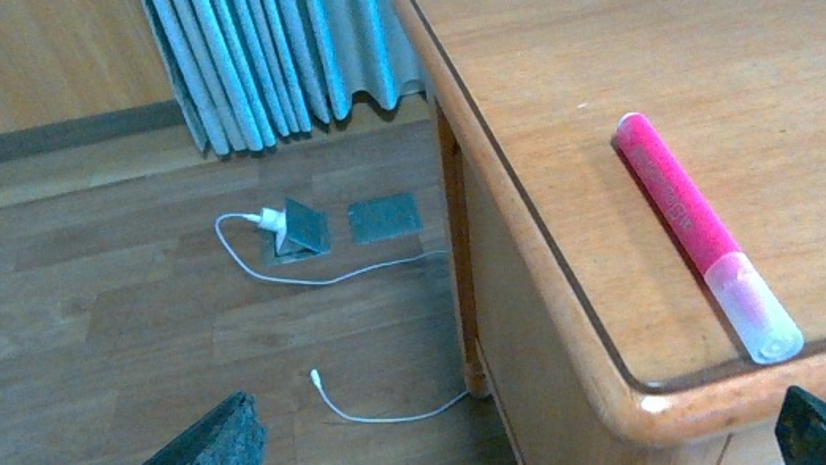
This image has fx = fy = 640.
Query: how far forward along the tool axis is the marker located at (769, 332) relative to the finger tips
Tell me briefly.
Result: 8.3 cm.
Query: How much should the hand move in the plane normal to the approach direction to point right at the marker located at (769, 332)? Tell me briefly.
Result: Move 8.9 cm right and 3.7 cm down.
